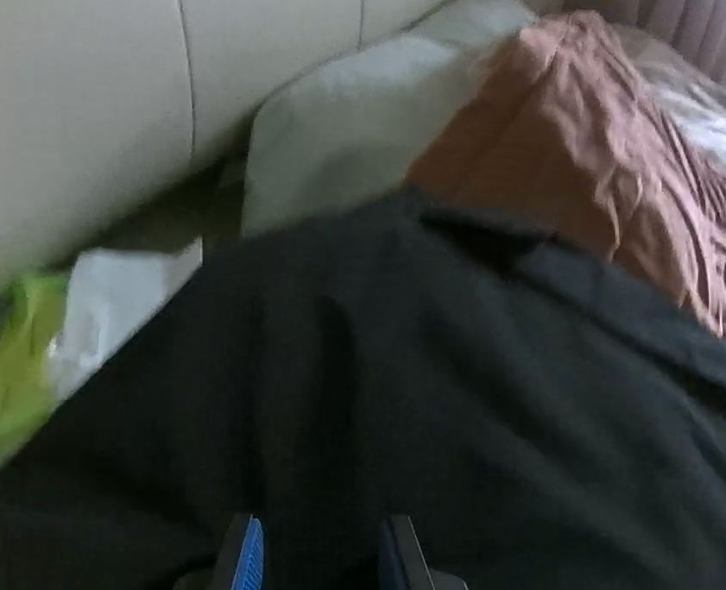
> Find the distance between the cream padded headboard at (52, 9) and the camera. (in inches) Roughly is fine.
around 8 inches
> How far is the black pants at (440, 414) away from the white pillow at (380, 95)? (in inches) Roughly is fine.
around 12 inches
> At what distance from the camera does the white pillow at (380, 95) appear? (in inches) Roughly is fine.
around 16 inches
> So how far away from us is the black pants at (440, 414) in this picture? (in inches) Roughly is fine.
around 6 inches
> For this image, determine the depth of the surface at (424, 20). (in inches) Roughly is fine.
around 23 inches
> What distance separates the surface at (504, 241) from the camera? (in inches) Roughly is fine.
around 9 inches
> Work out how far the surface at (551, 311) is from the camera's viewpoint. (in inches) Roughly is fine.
around 8 inches
